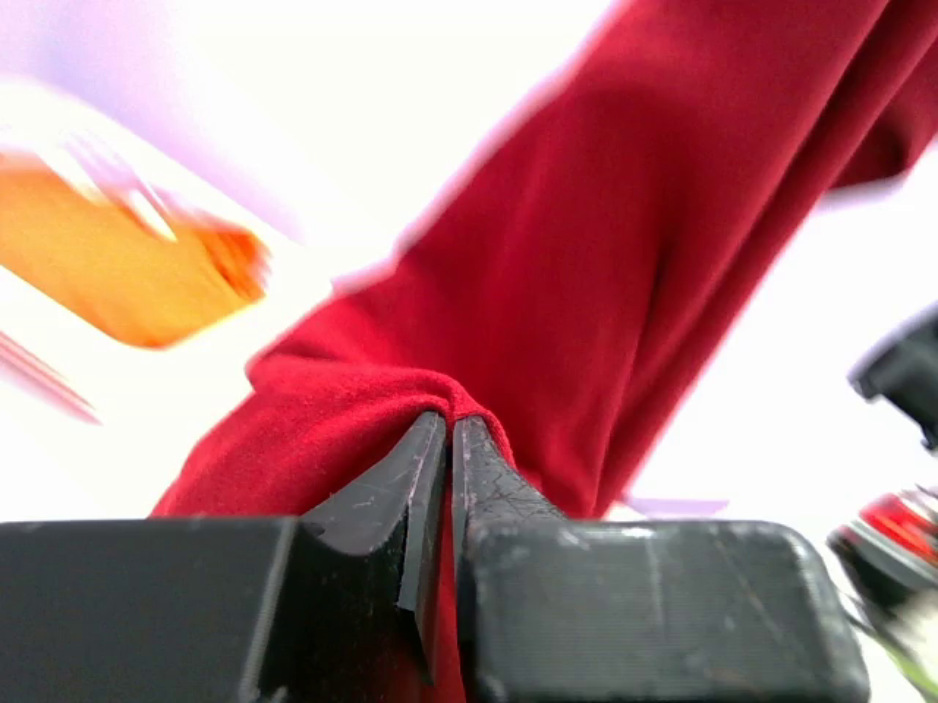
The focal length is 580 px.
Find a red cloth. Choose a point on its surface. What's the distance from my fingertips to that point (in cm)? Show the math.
Where the fingertips would meet: at (450, 422), depth ≈ 14.9 cm
Red cloth: at (575, 286), depth ≈ 19.4 cm
Forward = object depth − fingertip depth = 19.4 − 14.9 = 4.5 cm
Right of the fingertips ≈ 4.0 cm
Down from the fingertips ≈ -4.1 cm
Total distance = √(forward² + right² + down²) = √(4.5² + 4.0² + (-4.1)²) = 7.3 cm
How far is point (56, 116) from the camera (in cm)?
56.9
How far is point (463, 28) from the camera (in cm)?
54.7
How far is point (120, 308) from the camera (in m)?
0.444
